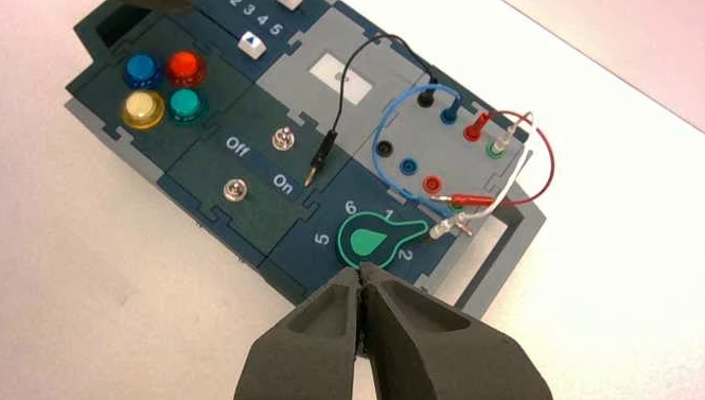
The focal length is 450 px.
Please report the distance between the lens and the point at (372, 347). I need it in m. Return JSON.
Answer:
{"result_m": 0.121}
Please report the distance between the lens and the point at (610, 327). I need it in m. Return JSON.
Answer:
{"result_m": 0.421}
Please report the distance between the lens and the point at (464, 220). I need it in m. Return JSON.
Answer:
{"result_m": 0.335}
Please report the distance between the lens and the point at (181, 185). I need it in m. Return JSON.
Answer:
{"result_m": 0.330}
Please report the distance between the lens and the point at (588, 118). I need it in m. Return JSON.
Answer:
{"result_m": 0.481}
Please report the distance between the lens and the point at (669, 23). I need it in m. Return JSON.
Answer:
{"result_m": 0.512}
